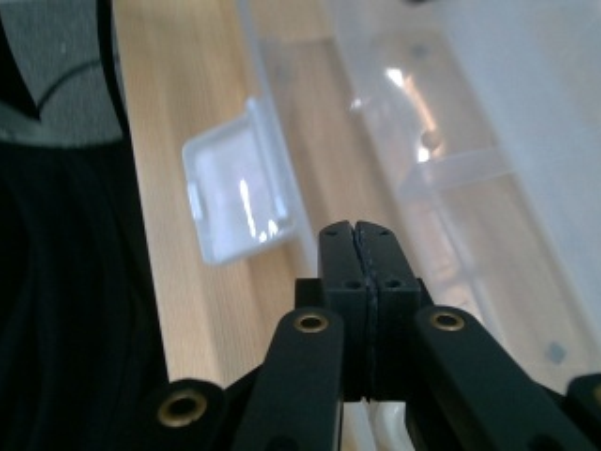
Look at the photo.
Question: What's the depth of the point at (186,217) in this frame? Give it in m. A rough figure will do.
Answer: Roughly 0.27 m.

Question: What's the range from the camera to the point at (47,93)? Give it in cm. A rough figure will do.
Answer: Roughly 104 cm.

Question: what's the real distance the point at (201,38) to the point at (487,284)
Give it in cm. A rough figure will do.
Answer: Roughly 28 cm.

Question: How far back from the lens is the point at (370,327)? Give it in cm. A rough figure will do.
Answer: Roughly 8 cm.

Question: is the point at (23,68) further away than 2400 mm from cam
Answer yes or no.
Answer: No.

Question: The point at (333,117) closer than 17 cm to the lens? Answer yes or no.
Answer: No.

